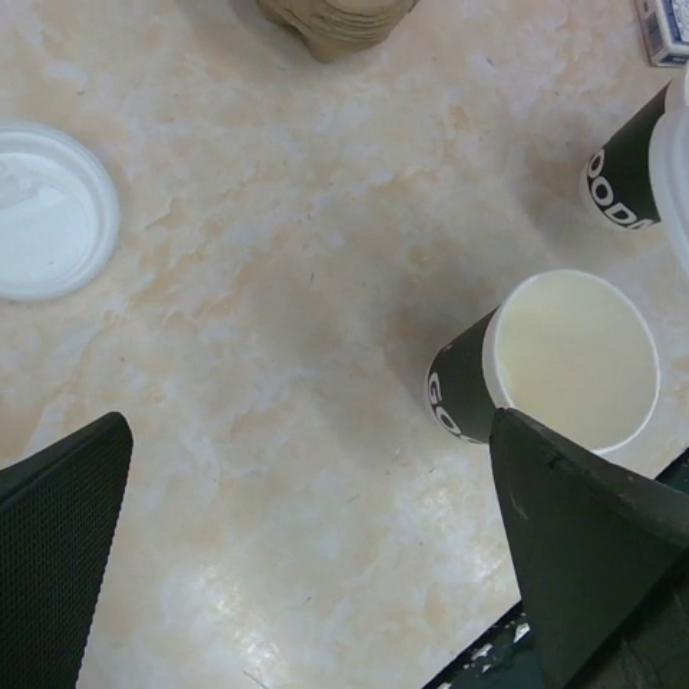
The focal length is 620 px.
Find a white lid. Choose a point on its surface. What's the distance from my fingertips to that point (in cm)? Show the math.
Where the fingertips would meet: pixel (310, 425), depth: about 14.9 cm
White lid: pixel (19, 204), depth: about 32.7 cm
Forward = object depth - fingertip depth = 32.7 - 14.9 = 17.8 cm
Right of the fingertips: about -15.4 cm
Down from the fingertips: about -9.4 cm
Distance = sqrt(forward^2 + right^2 + down^2) = sqrt(17.8^2 + (-15.4)^2 + (-9.4)^2) = 25.3 cm
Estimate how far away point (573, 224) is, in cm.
43.9
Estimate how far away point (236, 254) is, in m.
0.37
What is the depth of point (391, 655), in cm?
34.5
